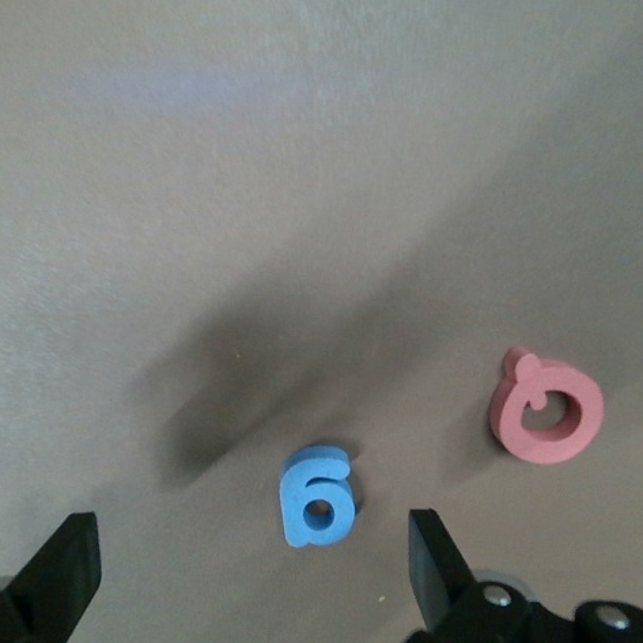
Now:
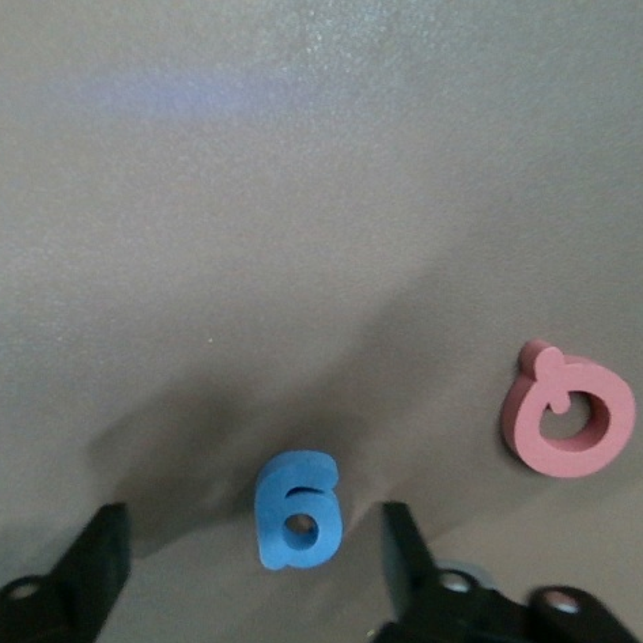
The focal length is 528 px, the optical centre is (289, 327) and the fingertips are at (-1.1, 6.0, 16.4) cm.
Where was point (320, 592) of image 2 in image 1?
[336, 563]
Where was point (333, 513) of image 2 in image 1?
[347, 498]
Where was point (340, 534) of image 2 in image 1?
[353, 516]
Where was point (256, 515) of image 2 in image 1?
[281, 501]
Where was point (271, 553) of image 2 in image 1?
[294, 534]
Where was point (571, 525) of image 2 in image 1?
[551, 503]
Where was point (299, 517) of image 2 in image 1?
[318, 502]
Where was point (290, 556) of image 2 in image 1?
[311, 536]
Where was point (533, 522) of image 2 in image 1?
[518, 501]
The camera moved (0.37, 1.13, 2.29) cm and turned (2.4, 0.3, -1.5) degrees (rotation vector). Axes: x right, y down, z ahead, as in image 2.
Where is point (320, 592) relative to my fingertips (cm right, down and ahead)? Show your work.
Match in image 1: (336, 563)
Lens distortion: small
Corrected for the turn = (336, 563) rotated by (-2.4, -0.3, 1.5) degrees = (328, 591)
Parallax in x = 328 - 320 = 8 px, too small to triangulate
Estimated depth: about 15.9 cm
Right of the camera = (x - centre x) * depth / focal length = (320 - 289) * 15.9 / 528 = 0.9 cm
Down from the camera = (y - centre y) * depth / focal length = (592 - 327) * 15.9 / 528 = 8.0 cm
Offset = (right, down, depth) - fingertips = (0.9, 8.0, 15.9) - (-1.1, 6.0, 16.4) = (2.0, 2.0, -0.5) cm
Would closing now pinch that exact spot? no
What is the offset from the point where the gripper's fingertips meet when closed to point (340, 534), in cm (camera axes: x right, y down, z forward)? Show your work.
Match in image 1: (353, 516)
Lens distortion: small
Corrected for the turn = (353, 516) rotated by (-2.4, -0.3, 1.5) degrees = (346, 543)
Parallax in y = 543 - 534 = 9 px, too small to triangulate
Estimated depth: about 14.5 cm
Right of the camera = (x - centre x) * depth / focal length = (340 - 289) * 14.5 / 528 = 1.4 cm
Down from the camera = (y - centre y) * depth / focal length = (534 - 327) * 14.5 / 528 = 5.7 cm
Offset = (right, down, depth) - fingertips = (1.4, 5.7, 14.5) - (-1.1, 6.0, 16.4) = (2.5, -0.3, -1.9) cm
Would closing now pinch that exact spot? maybe
